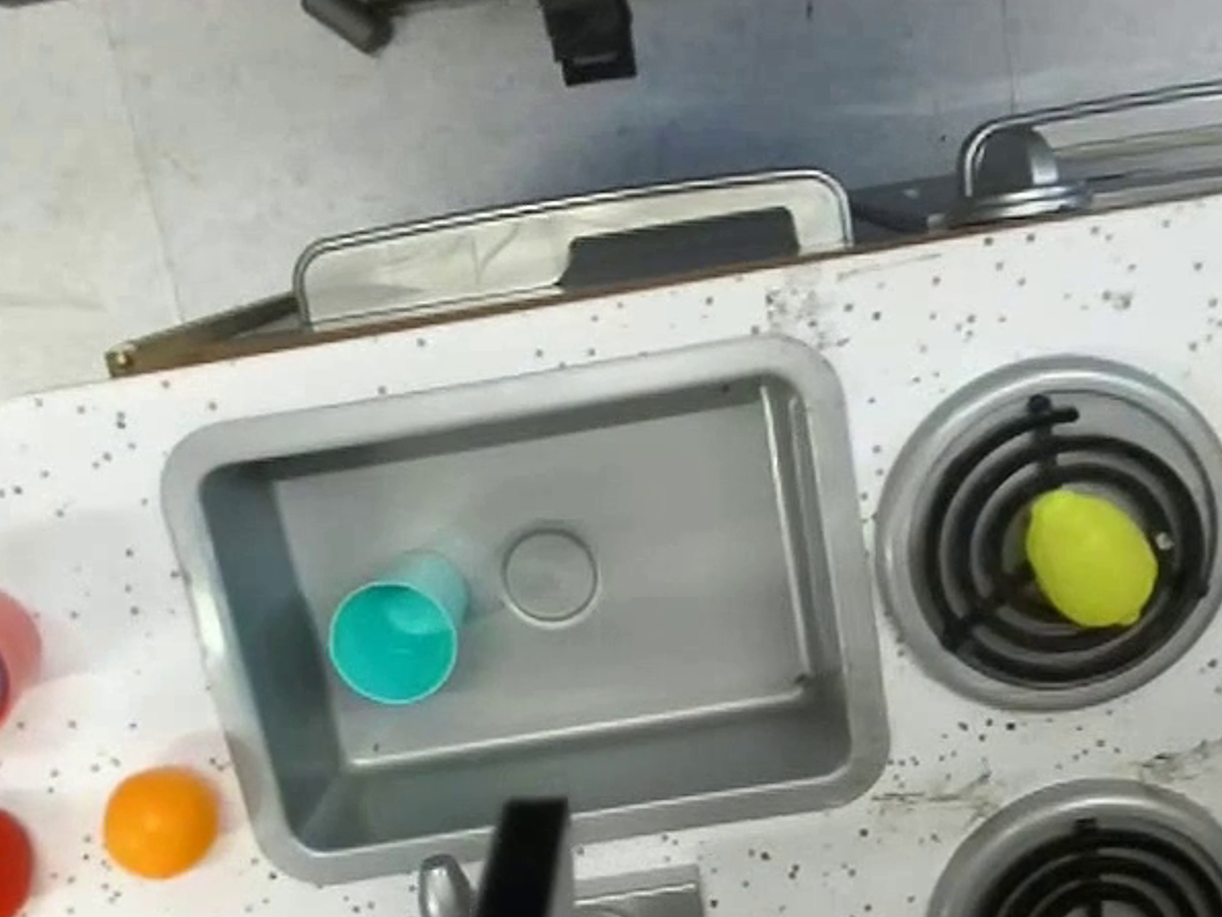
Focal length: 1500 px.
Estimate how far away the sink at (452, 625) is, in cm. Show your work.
Actual size ~ 25.3 cm
Opposite edges: (205, 665), (865, 560)
Size in pixels = sqrt((865 - 205)**2 + (665 - 560)**2) = 668 px
Depth = focal length * actual size / size in pixels = 1500 * 25.3 / 668 = 56.8 cm
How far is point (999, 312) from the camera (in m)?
0.532
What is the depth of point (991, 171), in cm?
56.4
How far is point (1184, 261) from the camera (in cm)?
52.6
